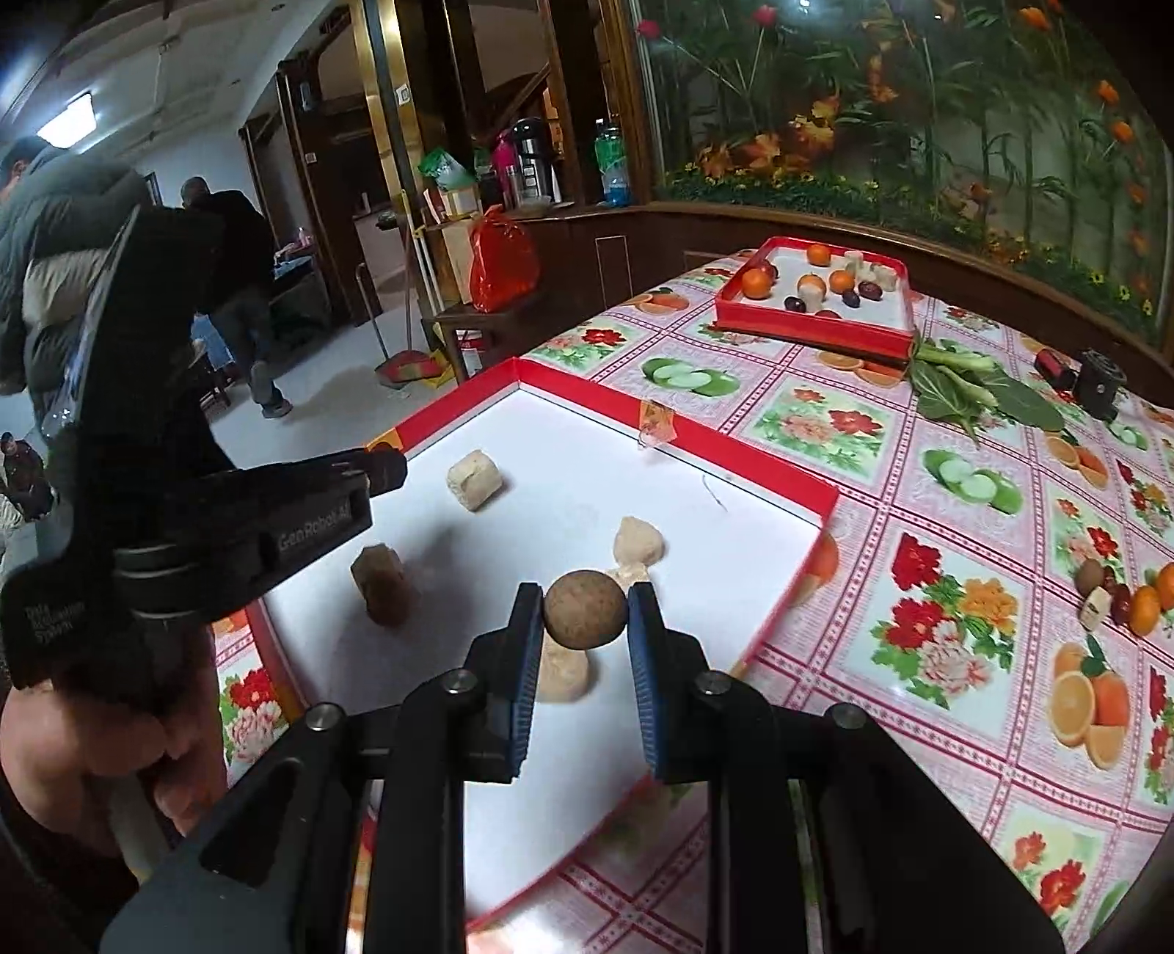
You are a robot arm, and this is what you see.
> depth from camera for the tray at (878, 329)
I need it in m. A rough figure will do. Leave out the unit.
0.32
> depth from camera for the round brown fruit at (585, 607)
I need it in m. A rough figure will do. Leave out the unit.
0.11
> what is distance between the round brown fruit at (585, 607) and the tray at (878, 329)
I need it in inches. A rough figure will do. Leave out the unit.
15
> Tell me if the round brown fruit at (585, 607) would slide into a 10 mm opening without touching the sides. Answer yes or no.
No.
